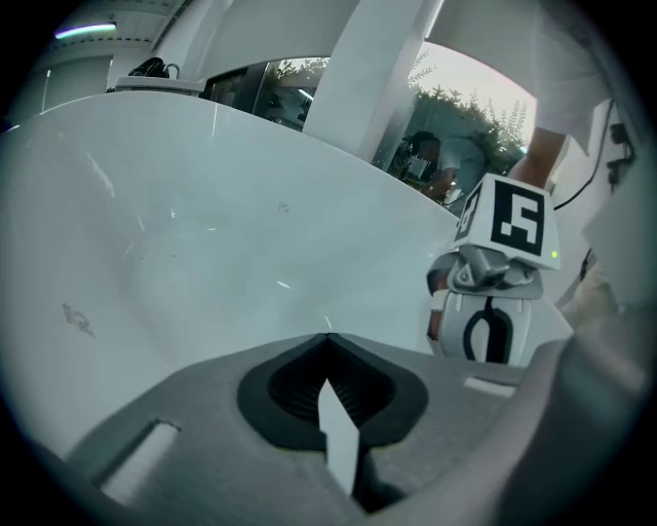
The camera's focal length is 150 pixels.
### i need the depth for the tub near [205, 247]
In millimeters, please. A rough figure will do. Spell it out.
Four hundred sixty-seven millimetres.

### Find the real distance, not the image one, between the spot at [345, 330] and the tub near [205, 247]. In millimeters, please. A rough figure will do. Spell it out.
Five hundred forty-two millimetres.

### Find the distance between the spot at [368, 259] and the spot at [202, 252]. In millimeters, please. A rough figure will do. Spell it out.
Five hundred forty-two millimetres.

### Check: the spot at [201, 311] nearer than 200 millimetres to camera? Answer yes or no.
No.

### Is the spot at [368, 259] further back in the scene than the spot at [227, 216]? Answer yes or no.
No.

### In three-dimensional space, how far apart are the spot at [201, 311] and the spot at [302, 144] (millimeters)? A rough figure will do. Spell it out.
Five hundred sixty-two millimetres.

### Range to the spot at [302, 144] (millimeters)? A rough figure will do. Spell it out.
Three hundred sixty-four millimetres.

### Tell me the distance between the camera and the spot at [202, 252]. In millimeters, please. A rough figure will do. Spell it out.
Four hundred fifty-four millimetres.

